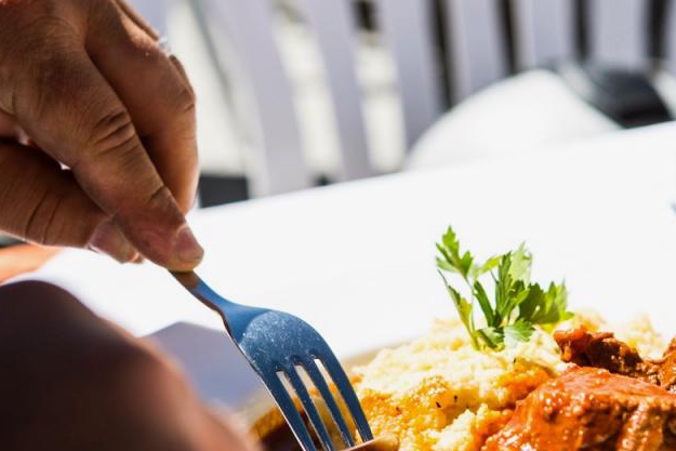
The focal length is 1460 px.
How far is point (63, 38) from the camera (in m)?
0.524
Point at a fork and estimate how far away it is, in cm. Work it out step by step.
Location: (283, 362)
Edge pixels: (190, 272), (363, 440)
Size in the image = sqrt((363 - 190)**2 + (440 - 272)**2) = 241 px
Real size ~ 8.9 cm
Depth = focal length * real size / size in the image = 1460 * 8.9 / 241 = 53.9 cm
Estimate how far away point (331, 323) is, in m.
0.623
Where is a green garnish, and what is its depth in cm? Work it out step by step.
Location: (506, 292)
Edge pixels: (437, 256), (553, 328)
Size in the image = sqrt((553 - 437)**2 + (328 - 256)**2) = 137 px
Real size ~ 5.2 cm
Depth = focal length * real size / size in the image = 1460 * 5.2 / 137 = 55.4 cm
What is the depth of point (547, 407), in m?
0.481
